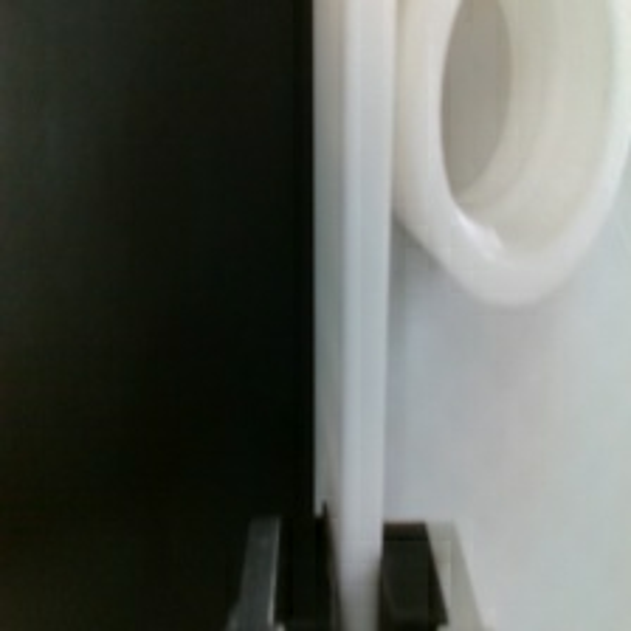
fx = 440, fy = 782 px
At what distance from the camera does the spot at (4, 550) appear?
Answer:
10.9 cm.
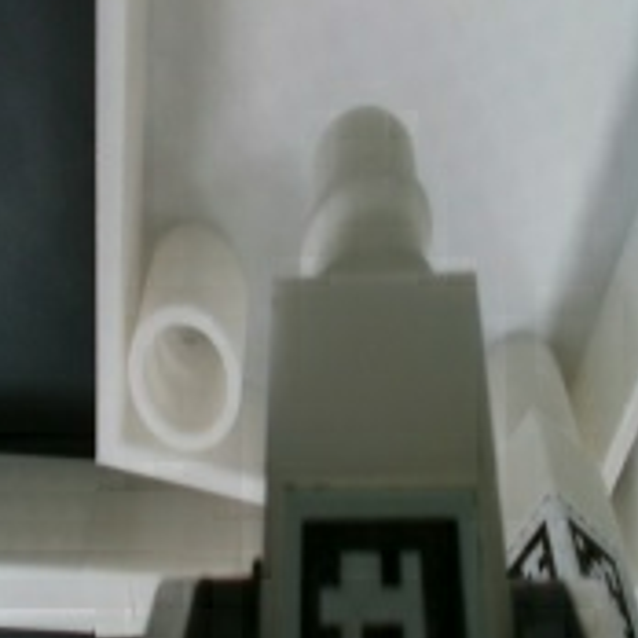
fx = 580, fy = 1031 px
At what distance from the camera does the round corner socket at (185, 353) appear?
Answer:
18.9 cm.
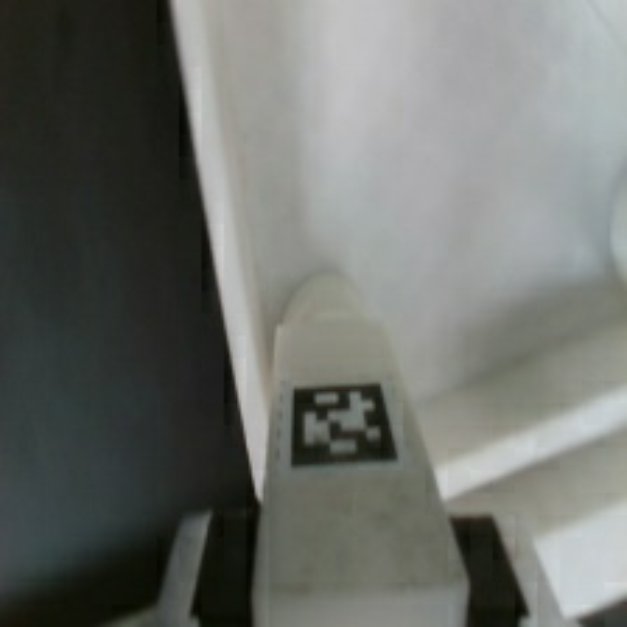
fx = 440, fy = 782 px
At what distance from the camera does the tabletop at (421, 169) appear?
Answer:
14.1 cm.
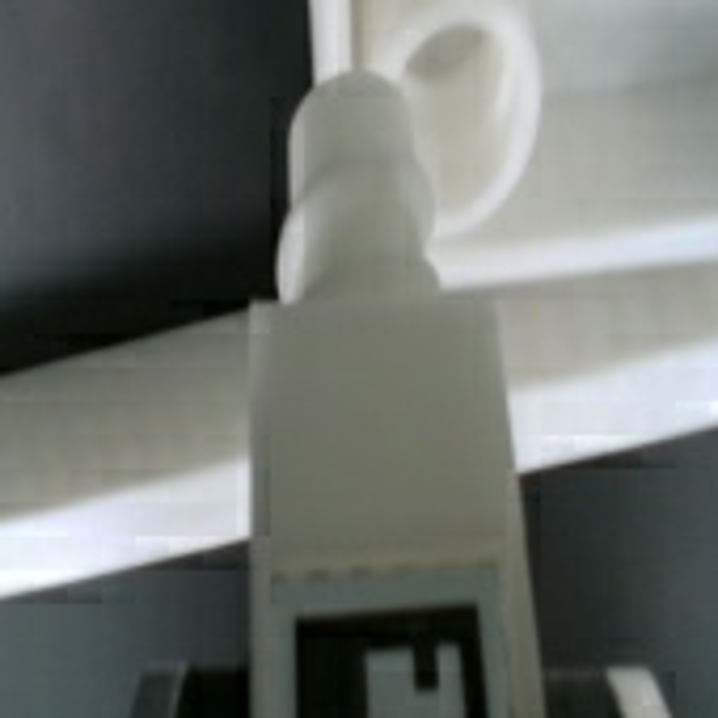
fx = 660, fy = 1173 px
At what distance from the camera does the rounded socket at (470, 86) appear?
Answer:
14.3 cm.
